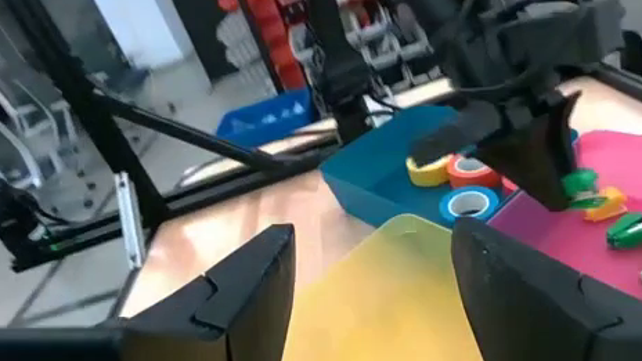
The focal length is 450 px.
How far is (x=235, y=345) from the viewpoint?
0.205 feet

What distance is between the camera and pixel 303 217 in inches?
24.42

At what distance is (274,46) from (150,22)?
8.354 feet

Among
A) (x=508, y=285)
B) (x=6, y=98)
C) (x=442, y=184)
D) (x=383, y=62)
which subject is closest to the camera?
(x=508, y=285)

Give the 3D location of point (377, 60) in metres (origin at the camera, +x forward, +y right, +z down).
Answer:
(2.230, 0.284, -0.606)

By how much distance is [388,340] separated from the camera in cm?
40.4

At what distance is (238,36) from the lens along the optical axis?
8.699 feet

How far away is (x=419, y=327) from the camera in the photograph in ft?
1.322

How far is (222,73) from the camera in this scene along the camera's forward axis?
4.431m

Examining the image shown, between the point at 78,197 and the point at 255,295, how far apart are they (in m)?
3.844

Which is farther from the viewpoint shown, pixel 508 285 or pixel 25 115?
pixel 25 115

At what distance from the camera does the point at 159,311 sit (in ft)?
0.210

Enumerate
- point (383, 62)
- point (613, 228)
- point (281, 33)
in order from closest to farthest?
point (613, 228)
point (383, 62)
point (281, 33)

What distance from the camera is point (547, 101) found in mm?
306

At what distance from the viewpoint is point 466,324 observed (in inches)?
15.27

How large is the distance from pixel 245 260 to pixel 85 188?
12.798 ft

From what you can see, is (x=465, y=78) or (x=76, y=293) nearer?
(x=465, y=78)

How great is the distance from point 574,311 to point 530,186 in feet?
0.908

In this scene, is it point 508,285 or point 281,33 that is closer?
point 508,285

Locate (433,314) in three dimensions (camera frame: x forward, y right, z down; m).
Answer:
(0.408, 0.102, 0.121)

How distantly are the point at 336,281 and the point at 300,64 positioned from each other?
239.4 centimetres

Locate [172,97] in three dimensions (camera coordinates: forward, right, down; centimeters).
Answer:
(459.7, -151.9, -85.3)

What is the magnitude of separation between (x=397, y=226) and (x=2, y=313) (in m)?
2.661
